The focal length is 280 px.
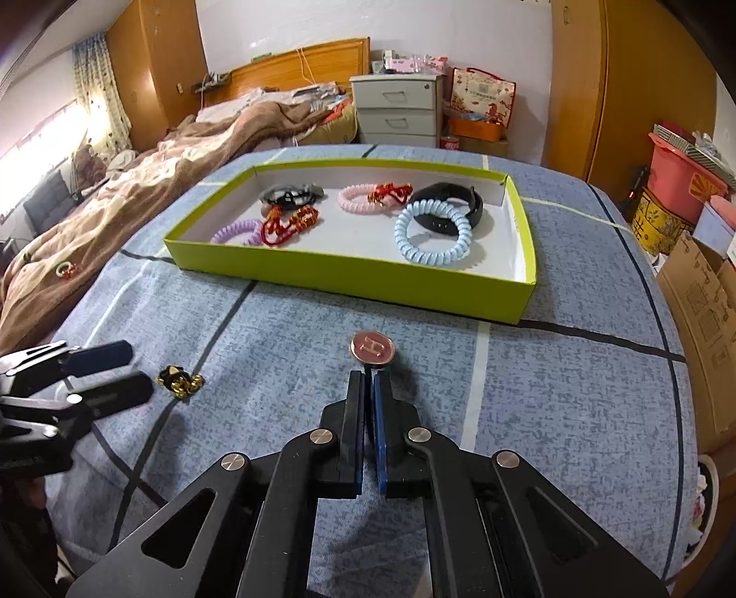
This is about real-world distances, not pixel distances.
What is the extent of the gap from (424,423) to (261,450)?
77 millimetres

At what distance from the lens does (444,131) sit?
120.8 centimetres

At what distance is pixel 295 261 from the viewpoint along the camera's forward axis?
6.32 inches

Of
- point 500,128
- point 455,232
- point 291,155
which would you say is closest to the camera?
point 455,232

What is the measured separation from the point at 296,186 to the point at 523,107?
1.65 meters

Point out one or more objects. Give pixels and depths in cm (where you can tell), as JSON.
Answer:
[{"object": "black band", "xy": [473, 214]}, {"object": "small black-and-gold ornament", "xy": [180, 381], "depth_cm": 13.3}, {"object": "yellow-green box", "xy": [350, 276], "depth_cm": 15.8}, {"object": "brown blanket", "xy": [138, 184], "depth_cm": 60.2}, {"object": "pink bin", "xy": [681, 179]}, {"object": "blue cloth", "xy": [551, 391], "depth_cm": 11.8}]

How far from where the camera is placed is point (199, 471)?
10.6 centimetres

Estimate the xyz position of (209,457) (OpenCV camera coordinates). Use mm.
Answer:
(-79, 74, 113)

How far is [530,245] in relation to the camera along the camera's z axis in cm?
14.5

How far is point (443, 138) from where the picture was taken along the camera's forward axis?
4.008 ft

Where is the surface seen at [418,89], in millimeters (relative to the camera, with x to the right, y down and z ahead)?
(227, -957, 940)

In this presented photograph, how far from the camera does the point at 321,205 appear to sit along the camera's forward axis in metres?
0.25

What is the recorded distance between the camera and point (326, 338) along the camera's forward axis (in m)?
0.15

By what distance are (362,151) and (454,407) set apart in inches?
13.86

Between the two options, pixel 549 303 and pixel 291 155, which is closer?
pixel 549 303

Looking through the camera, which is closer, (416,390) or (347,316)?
(416,390)

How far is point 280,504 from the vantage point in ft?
0.17

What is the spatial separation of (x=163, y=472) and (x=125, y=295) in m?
0.19
